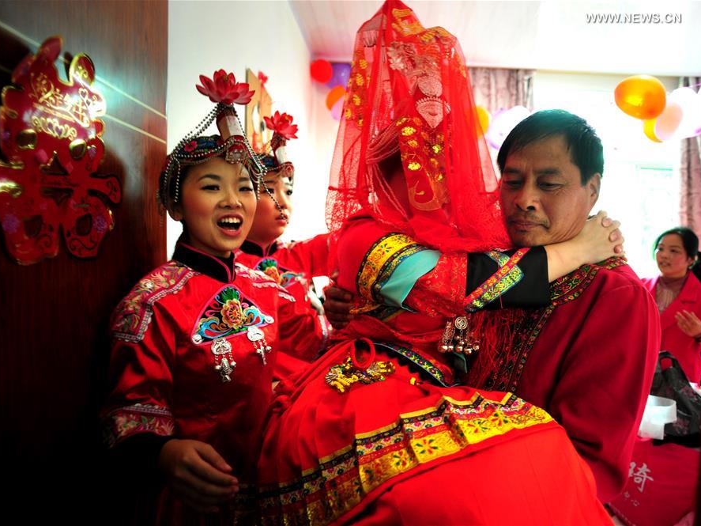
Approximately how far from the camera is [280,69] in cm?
376

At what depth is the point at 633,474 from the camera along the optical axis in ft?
8.36

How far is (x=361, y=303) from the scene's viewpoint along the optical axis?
3.85 ft

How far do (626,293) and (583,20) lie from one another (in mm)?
2149

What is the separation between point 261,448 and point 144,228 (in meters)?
0.69

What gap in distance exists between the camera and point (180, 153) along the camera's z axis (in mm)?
1241

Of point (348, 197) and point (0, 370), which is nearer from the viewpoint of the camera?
point (0, 370)

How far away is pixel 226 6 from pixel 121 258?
169 cm

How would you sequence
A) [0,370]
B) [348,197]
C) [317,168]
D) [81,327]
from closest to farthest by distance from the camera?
1. [0,370]
2. [81,327]
3. [348,197]
4. [317,168]

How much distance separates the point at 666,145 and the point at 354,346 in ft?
20.9

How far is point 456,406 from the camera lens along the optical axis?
0.91 metres

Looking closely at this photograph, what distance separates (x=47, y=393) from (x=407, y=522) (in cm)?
71

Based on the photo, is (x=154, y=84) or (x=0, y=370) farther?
(x=154, y=84)

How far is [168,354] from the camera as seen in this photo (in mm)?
1089

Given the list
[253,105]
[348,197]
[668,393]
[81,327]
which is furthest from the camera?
[253,105]

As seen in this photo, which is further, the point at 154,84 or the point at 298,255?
the point at 298,255

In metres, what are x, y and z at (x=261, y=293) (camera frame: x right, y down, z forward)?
(-0.26, 0.09, 1.44)

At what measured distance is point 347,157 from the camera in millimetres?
1236

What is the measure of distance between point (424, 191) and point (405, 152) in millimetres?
98

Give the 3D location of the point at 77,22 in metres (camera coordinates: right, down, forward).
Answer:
(-0.57, -0.50, 1.01)

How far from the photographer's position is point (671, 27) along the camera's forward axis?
9.24ft

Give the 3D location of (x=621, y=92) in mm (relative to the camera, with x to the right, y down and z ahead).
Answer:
(2130, -1341, 3795)

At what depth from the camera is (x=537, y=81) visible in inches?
233
